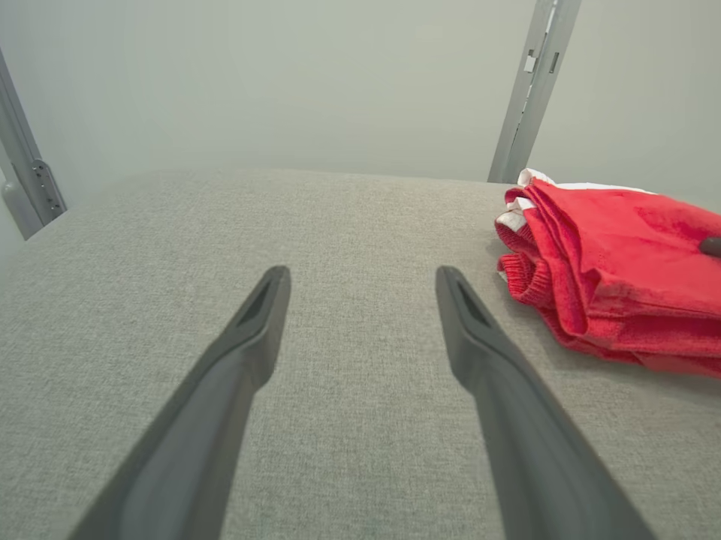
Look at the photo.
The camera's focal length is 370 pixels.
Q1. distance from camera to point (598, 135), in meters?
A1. I'd say 0.733m.

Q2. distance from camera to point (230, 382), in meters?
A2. I'd say 0.071m.

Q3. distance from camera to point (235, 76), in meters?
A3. I'd say 0.661m.

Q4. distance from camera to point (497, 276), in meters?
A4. I'd say 0.300m.

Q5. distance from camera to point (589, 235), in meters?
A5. I'd say 0.245m.

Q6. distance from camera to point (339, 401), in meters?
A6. I'd say 0.209m.

